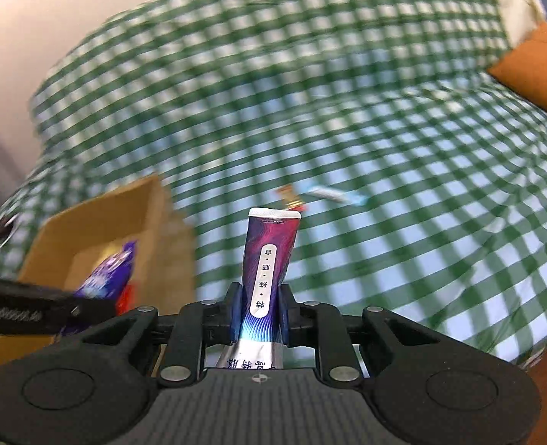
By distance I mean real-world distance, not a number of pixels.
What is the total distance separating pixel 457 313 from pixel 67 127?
93.8 centimetres

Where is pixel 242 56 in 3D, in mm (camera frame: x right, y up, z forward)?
(-70, 394, 599)

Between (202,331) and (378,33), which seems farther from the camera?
(378,33)

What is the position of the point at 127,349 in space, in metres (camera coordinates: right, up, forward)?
(-0.037, -0.033, 0.062)

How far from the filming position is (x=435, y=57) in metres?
0.61

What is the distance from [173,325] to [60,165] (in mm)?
794

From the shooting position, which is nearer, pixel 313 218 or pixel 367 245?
pixel 367 245

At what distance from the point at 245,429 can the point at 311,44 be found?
2.419 feet

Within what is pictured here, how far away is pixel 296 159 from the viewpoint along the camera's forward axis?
0.59 meters

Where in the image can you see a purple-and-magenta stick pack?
(269, 261)

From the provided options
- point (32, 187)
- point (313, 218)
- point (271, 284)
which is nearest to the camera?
point (271, 284)

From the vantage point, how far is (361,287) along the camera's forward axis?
346 mm

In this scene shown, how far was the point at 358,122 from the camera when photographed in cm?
62.6

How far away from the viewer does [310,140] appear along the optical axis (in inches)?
24.67

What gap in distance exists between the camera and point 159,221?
1.114 feet

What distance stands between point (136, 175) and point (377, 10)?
78.0cm

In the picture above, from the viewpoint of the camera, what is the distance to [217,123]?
26.56 inches

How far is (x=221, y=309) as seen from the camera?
0.330 feet
